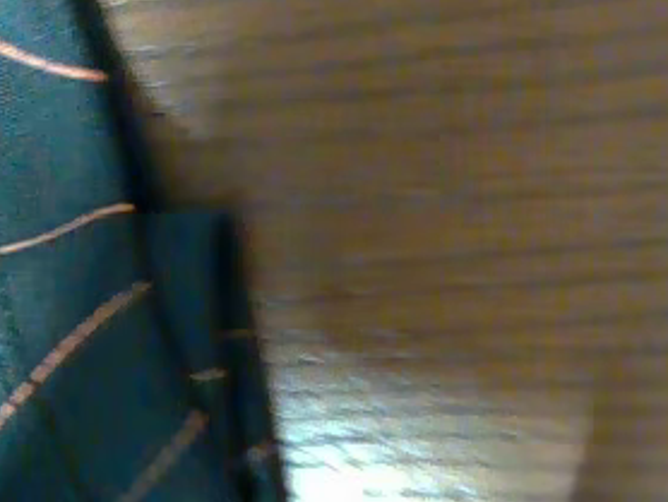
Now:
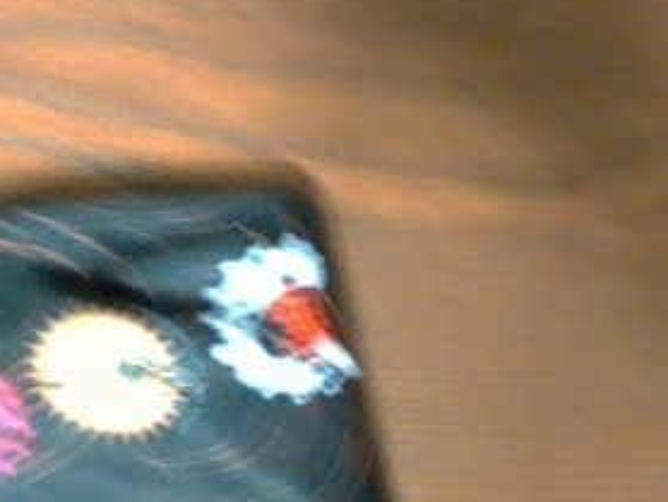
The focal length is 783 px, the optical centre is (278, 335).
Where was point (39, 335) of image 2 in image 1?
out of view
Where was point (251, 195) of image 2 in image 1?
out of view
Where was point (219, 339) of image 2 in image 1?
out of view
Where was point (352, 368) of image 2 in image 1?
out of view
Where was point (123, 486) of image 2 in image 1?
out of view
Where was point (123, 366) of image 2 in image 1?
out of view
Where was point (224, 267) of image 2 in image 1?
out of view
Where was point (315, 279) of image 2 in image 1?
out of view
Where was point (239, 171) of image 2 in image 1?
out of view
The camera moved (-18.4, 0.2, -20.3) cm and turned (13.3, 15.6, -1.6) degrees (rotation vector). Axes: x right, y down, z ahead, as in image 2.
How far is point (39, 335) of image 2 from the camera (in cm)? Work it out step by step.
Same point in image 1: out of view, so can't triangulate
Depth by eye ≈ 25.8 cm
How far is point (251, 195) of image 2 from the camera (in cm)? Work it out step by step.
Same point in image 1: out of view, so can't triangulate
Depth by eye ≈ 26.4 cm
